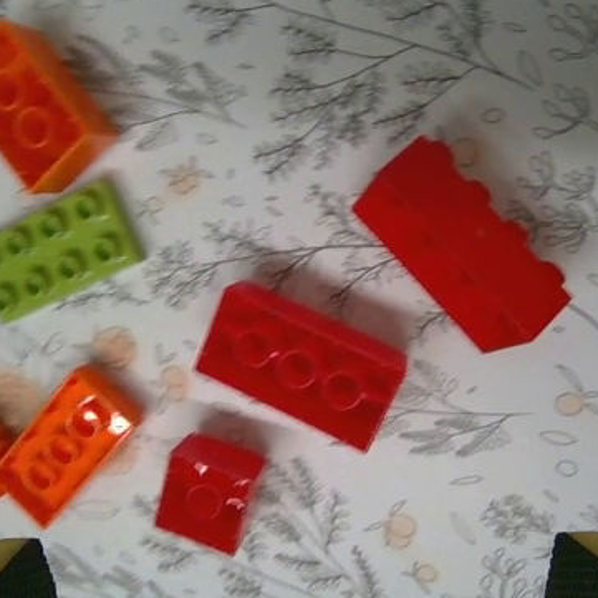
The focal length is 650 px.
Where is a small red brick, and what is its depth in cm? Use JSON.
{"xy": [209, 491], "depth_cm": 22.4}
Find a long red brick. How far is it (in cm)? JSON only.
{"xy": [300, 363], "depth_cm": 20.8}
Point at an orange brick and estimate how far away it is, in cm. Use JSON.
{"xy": [68, 441], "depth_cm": 24.6}
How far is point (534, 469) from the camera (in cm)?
22.0
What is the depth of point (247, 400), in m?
0.239
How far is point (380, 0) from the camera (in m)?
0.202
